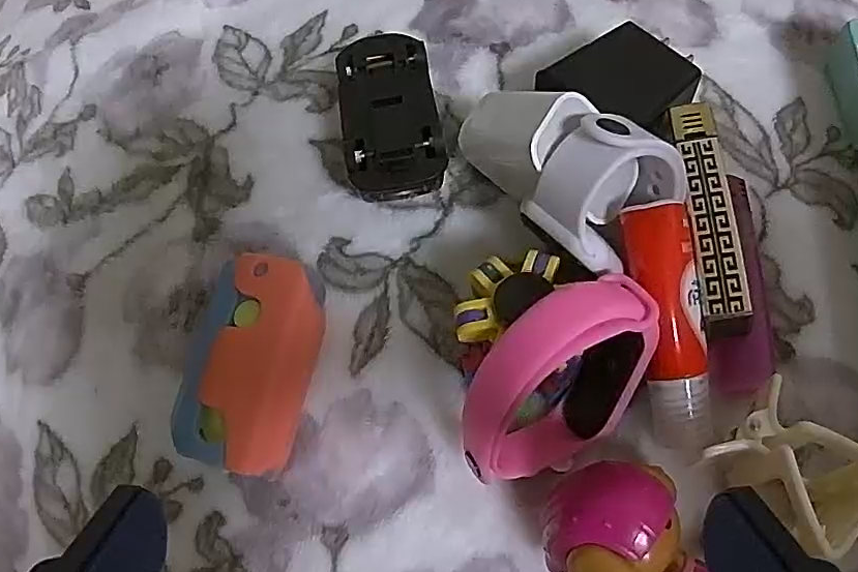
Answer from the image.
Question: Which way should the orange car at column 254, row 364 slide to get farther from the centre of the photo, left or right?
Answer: left

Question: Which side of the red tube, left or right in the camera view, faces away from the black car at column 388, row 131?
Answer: right

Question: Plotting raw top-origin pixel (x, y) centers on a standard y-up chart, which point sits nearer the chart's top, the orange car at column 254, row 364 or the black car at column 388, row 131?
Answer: the orange car

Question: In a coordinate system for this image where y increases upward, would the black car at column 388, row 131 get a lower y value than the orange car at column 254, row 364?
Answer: no

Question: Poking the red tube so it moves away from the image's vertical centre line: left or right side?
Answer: left

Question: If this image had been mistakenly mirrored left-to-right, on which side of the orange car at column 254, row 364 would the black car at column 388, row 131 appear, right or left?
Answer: left

